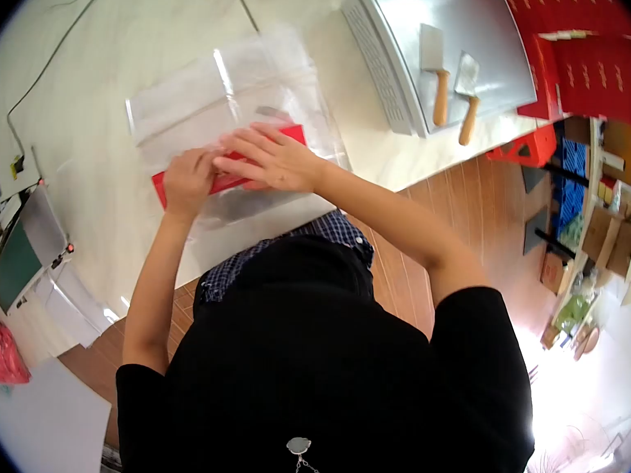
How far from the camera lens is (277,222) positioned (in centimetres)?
53.8

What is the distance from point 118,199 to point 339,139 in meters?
0.508

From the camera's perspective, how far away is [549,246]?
75.22 inches

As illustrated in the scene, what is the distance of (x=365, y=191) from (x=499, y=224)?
76.30 inches

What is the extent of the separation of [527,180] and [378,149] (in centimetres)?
187.8

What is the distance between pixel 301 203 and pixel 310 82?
25.7 centimetres

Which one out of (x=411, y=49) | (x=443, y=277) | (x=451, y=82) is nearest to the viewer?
(x=443, y=277)

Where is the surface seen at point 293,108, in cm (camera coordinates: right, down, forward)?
(-4.5, -24.9, 44.3)

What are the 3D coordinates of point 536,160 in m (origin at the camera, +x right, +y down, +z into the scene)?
(1.196, -0.418, 0.919)

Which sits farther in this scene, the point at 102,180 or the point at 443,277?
the point at 102,180

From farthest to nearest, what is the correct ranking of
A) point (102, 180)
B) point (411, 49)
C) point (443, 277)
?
point (102, 180) → point (411, 49) → point (443, 277)

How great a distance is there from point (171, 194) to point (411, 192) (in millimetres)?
1309

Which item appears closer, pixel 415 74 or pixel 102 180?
pixel 415 74

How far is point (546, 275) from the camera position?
2096 mm

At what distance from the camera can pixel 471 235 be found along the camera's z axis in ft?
5.242

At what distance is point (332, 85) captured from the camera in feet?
1.446

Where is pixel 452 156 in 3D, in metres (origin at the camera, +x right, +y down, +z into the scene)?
(0.352, -0.208, 0.557)

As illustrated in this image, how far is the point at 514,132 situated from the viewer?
1.780ft

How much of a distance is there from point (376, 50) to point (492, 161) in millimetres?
1493

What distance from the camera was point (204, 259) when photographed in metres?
0.558

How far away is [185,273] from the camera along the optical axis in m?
0.562

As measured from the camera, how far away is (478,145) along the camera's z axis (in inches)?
21.76
